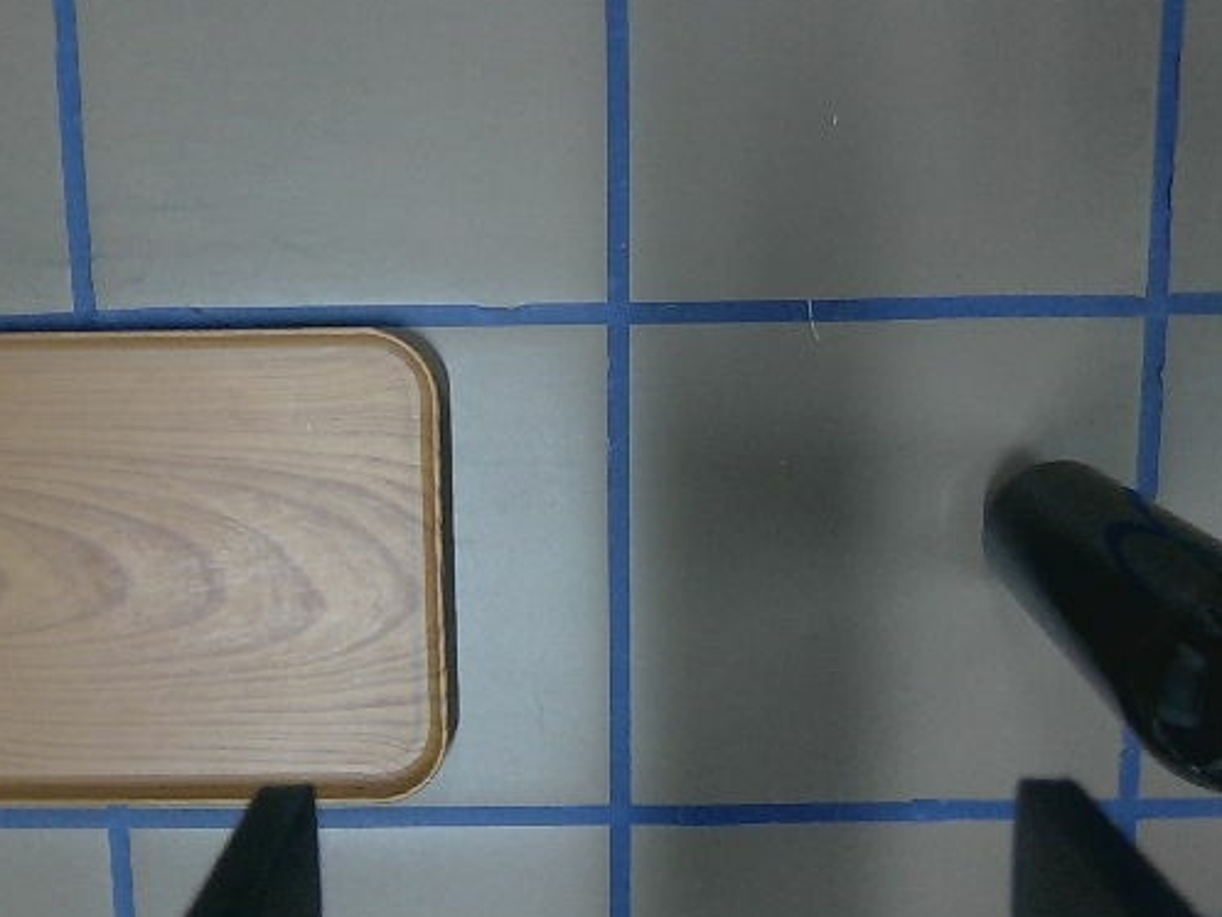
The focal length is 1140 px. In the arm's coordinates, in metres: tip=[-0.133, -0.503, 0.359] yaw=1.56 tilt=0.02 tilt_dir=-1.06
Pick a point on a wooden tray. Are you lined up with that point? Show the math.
Wooden tray: at (97, 566)
Where the gripper would land: (611, 431)
Offset right in the image ≈ -0.241 m
Offset up in the image ≈ -0.063 m
Image right, in the arm's axes = (cos(yaw), sin(yaw)) = (cos(1.56), sin(1.56)) = (0.011, 1.000)
Image up, in the arm's axes = (-sin(yaw), cos(yaw)) = (-1.000, 0.011)
Move = offset right * image right + offset up * image up = -0.241 * (0.011, 1.000) + (-0.063) * (-1.000, 0.011) = (0.060, -0.242) m
Target = tip + move = (-0.133, -0.503) + (0.060, -0.242) = (-0.073, -0.745) m
Length of the move = sqrt(0.060^2 + (-0.242)^2) = 0.249 m
Lined up (within 0.02 m)? 0.249 >= 0.02, so no
